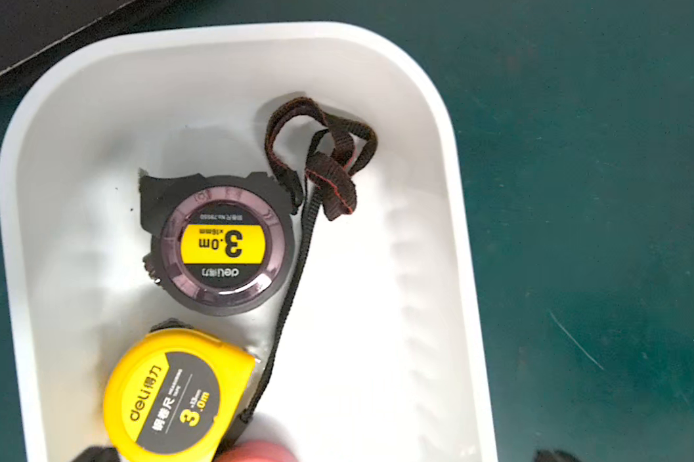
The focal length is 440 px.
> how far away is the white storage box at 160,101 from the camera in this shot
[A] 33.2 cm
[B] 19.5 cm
B
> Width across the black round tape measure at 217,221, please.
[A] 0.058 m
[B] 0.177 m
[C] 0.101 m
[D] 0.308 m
A
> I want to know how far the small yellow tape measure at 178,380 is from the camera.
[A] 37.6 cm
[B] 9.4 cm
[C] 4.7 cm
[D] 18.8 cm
D
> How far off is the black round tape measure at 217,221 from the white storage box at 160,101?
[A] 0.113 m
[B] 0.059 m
B
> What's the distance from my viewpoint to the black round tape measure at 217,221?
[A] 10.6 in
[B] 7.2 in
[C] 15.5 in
B
